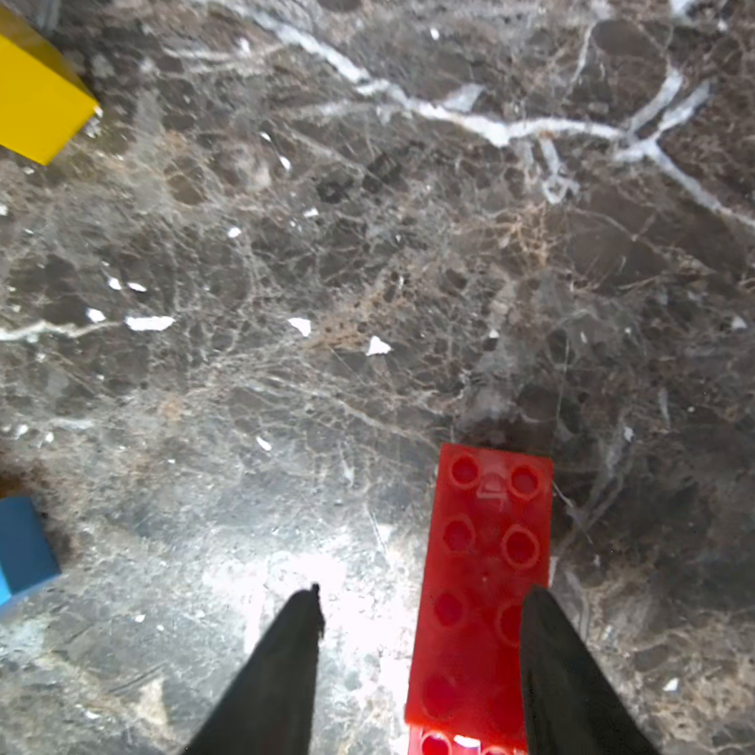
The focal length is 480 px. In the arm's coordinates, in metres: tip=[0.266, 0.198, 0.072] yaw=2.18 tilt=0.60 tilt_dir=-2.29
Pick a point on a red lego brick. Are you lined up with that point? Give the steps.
Red lego brick: at (492, 500)
Going straight down, the gripper lands at: (430, 571)
Error right in the picture ≈ 0.015 m
Error up in the picture ≈ 0.015 m
Picture right, in the arm's axes = (cos(yaw), sin(yaw)) = (cos(2.18), sin(2.18)) = (-0.572, 0.820)
Picture up, in the arm's axes = (-sin(yaw), cos(yaw)) = (-0.820, -0.572)
Move = error right × picture right + error up × picture up = 0.015 × (-0.572, 0.820) + 0.015 × (-0.820, -0.572) = (-0.021, 0.004) m
Target = tip + move = (0.266, 0.198) + (-0.021, 0.004) = (0.245, 0.202) m
Length of the move = √((-0.021)² + 0.004²) = 0.021 m
Lined up (within 0.02 m)? 0.021 ≥ 0.02, so no
